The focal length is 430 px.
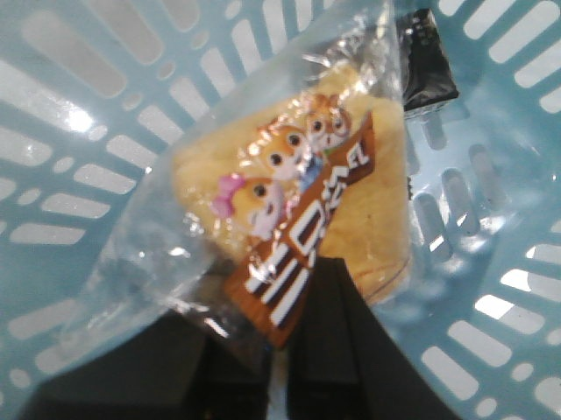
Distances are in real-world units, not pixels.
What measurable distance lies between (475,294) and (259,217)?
201 millimetres

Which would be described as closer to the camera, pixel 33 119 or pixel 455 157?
pixel 33 119

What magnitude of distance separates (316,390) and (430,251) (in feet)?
0.653

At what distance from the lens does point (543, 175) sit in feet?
0.829

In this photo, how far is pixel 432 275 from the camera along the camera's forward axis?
0.249 m

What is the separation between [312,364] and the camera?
0.073 m

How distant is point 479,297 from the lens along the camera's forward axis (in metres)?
0.251

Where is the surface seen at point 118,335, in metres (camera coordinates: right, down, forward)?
(-0.072, 0.065, 0.193)

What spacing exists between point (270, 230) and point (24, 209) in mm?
151

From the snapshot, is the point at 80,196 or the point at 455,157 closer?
the point at 80,196

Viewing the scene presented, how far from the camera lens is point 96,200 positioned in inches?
9.18

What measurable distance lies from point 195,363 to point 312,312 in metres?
0.027

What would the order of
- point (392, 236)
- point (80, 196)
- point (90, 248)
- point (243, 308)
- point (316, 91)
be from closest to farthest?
point (243, 308)
point (316, 91)
point (392, 236)
point (80, 196)
point (90, 248)

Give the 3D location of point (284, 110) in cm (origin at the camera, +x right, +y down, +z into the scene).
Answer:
(0.1, -2.0, 10.9)

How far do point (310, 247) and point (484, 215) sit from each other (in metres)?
0.190

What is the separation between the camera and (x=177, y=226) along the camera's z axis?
0.317 ft

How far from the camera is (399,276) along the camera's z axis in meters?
0.153

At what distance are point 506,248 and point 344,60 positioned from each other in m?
0.180

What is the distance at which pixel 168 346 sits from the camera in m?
0.075

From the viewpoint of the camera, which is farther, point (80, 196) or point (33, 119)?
point (80, 196)

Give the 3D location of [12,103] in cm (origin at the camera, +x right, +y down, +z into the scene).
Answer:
(-9.5, -3.1, 15.4)

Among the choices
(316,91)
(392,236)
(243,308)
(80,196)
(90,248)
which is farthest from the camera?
(90,248)

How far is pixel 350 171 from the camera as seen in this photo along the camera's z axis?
119mm
